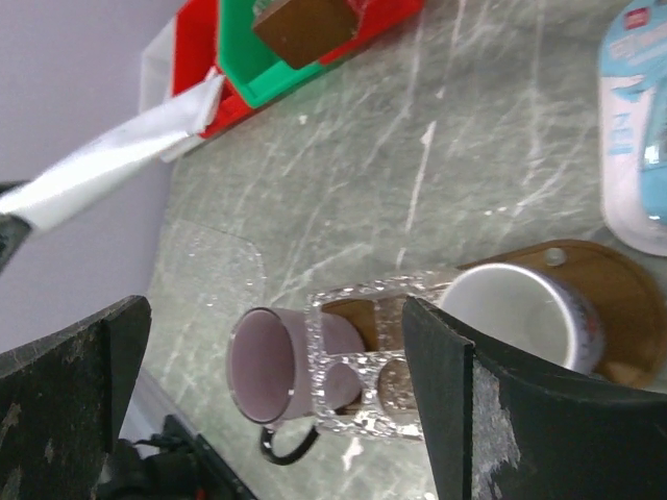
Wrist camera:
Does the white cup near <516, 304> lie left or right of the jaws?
Right
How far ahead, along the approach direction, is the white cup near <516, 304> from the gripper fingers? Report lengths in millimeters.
59 millimeters
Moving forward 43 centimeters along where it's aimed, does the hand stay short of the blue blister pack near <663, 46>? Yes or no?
No
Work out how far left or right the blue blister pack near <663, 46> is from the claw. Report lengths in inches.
Right 9.0 inches
